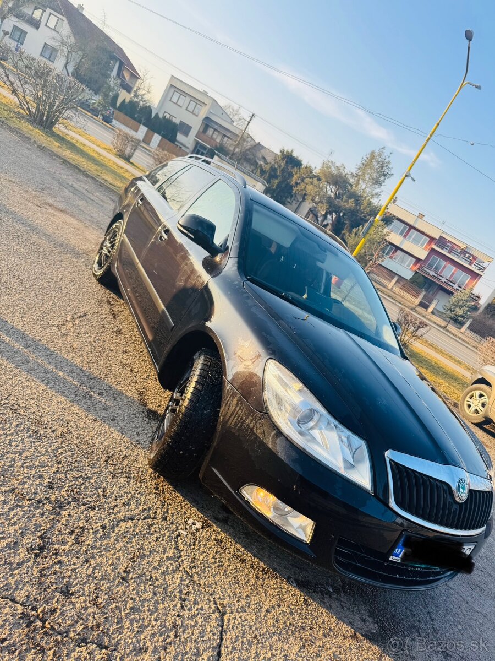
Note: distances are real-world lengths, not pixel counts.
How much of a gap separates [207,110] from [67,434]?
197ft

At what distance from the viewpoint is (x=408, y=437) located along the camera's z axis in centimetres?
215

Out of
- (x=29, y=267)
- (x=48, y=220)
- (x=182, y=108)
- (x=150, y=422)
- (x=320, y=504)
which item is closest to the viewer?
(x=320, y=504)

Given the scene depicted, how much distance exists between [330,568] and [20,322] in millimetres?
2731

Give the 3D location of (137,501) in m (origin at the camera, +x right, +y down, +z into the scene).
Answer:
(-0.57, 0.89, 2.28)

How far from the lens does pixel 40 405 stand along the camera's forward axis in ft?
8.50

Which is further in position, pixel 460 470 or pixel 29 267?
pixel 29 267

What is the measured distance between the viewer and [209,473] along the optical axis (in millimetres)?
2213

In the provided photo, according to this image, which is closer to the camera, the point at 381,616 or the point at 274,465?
the point at 274,465

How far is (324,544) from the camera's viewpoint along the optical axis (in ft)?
6.38

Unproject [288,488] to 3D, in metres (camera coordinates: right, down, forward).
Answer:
(0.18, 0.69, 1.92)

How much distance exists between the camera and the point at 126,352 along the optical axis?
3.78 metres

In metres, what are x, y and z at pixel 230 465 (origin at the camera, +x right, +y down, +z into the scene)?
(-0.08, 0.65, 2.11)

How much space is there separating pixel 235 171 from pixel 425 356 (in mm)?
12262

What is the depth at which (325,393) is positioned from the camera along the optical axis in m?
2.07

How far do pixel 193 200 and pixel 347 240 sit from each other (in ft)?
111

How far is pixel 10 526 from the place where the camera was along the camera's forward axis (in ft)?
5.93

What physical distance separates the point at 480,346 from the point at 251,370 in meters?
14.2

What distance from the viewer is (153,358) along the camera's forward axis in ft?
10.4

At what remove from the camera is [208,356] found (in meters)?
2.48

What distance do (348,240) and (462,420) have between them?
1309 inches

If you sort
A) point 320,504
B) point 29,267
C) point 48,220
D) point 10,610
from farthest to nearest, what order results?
point 48,220
point 29,267
point 320,504
point 10,610

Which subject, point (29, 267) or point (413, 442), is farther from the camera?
point (29, 267)
